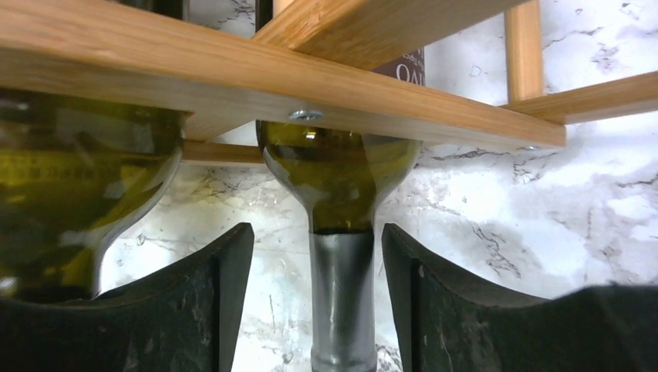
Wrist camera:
**Question:** By how much, and which way, is the wine bottle at (338, 166) off to the side of the gripper? Answer in cm.
**Answer:** Should be 0.8 centimetres to the right.

**Question:** Relative to my fingertips, how far to the side is the slat at (256, 74)? Answer in cm.
**Answer:** It comes to 0.7 centimetres to the left.

